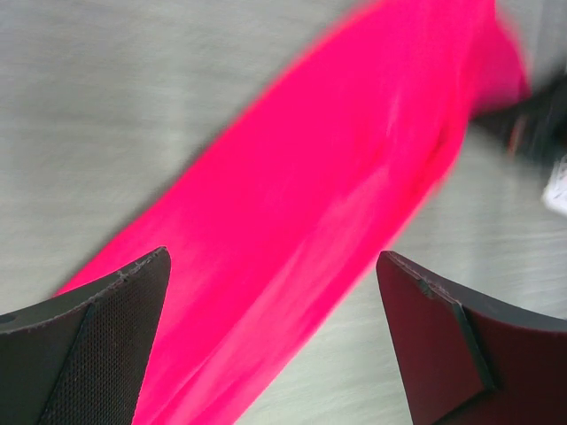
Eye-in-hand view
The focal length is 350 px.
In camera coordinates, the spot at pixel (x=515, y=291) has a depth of 48 centimetres.
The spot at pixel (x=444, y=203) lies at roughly 40 centimetres from the camera.
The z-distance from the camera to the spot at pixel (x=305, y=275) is 33 centimetres.
